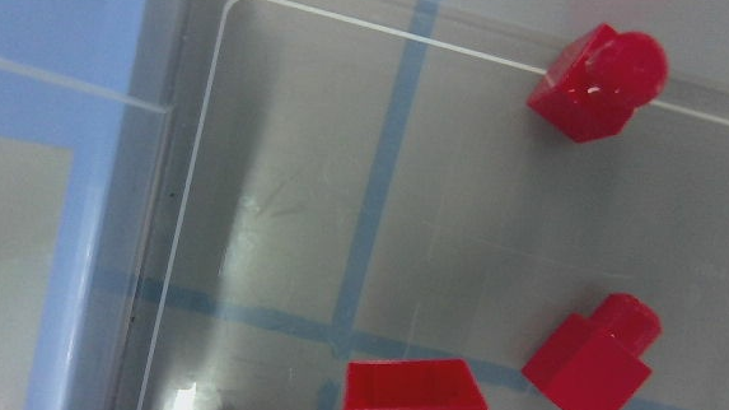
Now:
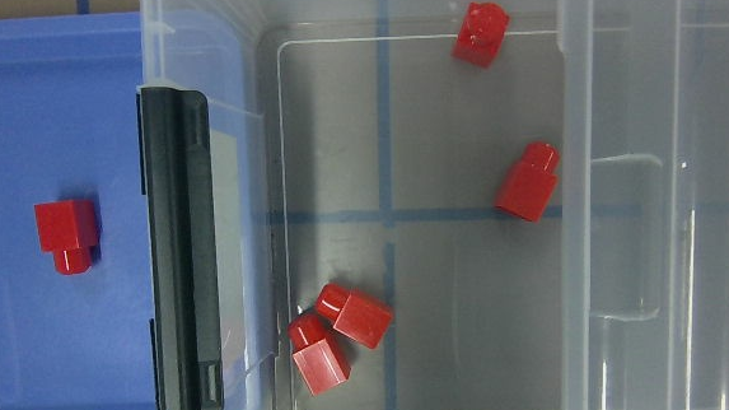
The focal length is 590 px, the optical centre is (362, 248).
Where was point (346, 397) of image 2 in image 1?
out of view
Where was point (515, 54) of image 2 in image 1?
[631, 134]
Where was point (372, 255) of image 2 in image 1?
[296, 397]
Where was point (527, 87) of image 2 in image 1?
[632, 194]
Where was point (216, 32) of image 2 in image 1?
out of view
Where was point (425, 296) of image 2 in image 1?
out of view
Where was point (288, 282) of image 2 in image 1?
[139, 404]
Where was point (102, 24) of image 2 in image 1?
out of view
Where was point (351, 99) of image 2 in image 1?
[335, 127]
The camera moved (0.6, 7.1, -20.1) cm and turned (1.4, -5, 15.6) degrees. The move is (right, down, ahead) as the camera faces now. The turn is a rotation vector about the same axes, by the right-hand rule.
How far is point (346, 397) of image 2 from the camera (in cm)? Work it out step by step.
Match in image 1: out of view, so can't triangulate
Estimated depth ≈ 48.0 cm
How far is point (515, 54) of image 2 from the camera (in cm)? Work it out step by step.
Match in image 1: (631, 134)
Lens distortion: small
Without the rotation = (631, 134) rotated by (-1.4, 5, -15.6) degrees = (652, 67)
Parallax in x = 652 − 515 = 137 px
Pixels from centre = 652 − 362 = 290 px
Depth = (focal length × move right − pixels from centre × move ahead) / parallax = (590 × 0.6 − 290 × (-20.1)) / 137 = (354 − (-5829)) / 137 = 6183 / 137 = 45.1 cm
